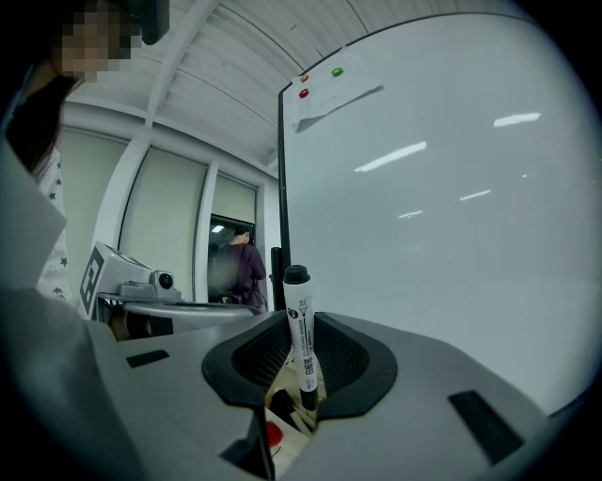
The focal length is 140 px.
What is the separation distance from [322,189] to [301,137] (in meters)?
0.148

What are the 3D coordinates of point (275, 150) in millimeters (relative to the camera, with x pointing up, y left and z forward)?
(1331, 395, 1899)

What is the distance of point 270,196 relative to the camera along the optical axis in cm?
218.8

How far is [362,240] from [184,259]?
1.739 m

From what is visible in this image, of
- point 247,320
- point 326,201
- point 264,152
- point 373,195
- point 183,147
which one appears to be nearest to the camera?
point 247,320

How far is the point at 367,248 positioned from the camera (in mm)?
159

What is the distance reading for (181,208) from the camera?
4.295ft

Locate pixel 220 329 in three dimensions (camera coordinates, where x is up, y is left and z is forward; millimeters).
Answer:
(-50, 45, 65)

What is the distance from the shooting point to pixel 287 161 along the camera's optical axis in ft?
0.911

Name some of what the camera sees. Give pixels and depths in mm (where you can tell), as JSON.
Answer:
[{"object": "whiteboard", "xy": [442, 187]}, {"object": "marker", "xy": [299, 302], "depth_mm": 84}]

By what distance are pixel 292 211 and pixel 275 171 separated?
212.3 centimetres

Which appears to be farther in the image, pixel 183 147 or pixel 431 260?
pixel 183 147

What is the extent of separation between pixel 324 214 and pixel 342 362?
17.5 cm

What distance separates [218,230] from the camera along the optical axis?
1684 mm

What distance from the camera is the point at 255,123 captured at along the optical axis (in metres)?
1.444

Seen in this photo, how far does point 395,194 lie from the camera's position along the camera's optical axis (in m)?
0.142

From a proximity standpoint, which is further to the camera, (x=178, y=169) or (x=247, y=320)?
(x=178, y=169)

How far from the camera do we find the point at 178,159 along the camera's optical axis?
4.266 feet
